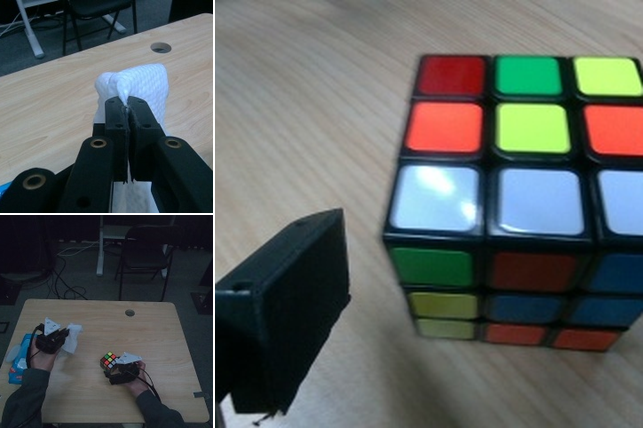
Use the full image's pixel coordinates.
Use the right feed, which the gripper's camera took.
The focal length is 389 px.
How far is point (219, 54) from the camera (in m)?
0.199
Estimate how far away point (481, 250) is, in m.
0.068
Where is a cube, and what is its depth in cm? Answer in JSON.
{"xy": [536, 206], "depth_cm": 6.9}
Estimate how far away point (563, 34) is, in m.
0.203
